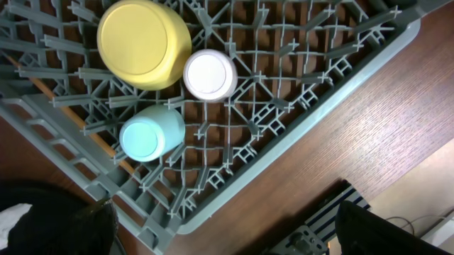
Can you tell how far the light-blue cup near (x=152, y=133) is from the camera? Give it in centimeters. 27.8 centimeters
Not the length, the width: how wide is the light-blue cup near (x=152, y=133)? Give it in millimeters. 60 millimeters
